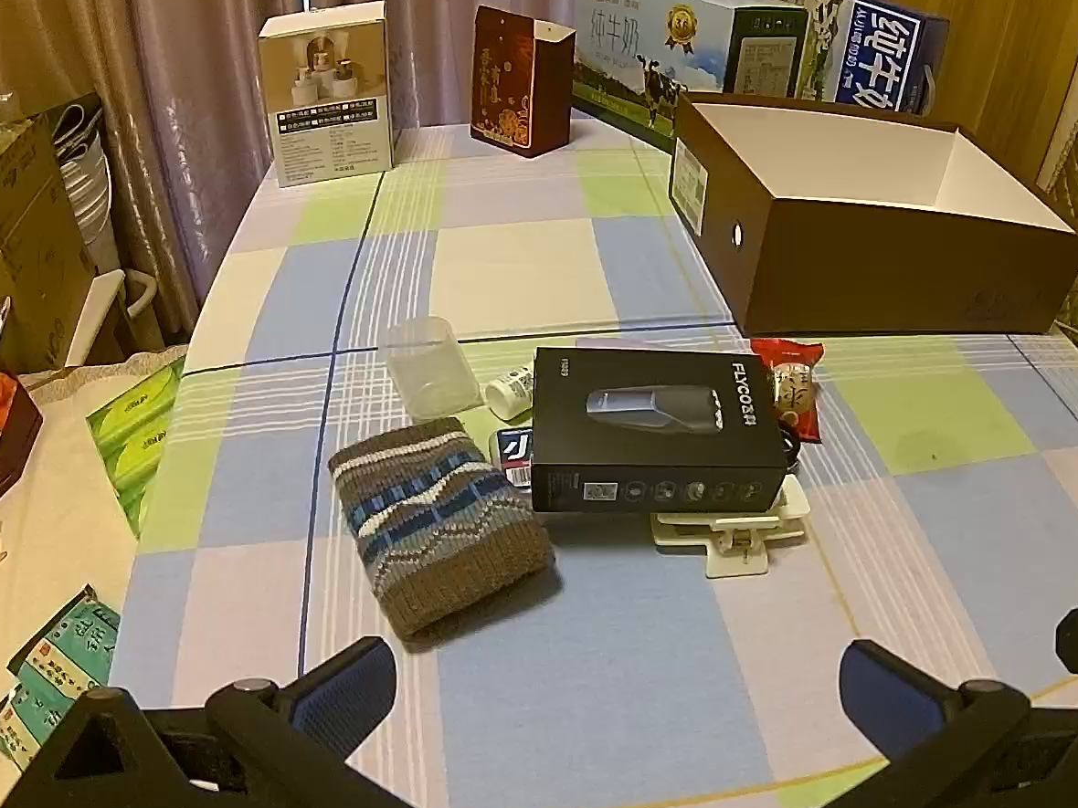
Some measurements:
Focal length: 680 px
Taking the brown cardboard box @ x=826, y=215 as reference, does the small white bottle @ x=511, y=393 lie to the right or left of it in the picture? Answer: left
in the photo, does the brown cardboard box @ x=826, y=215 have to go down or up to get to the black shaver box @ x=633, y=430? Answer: down
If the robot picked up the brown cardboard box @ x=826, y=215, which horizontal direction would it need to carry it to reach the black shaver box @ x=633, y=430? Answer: left
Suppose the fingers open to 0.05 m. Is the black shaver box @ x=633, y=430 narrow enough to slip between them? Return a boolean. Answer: false
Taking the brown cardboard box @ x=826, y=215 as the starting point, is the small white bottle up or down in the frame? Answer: down
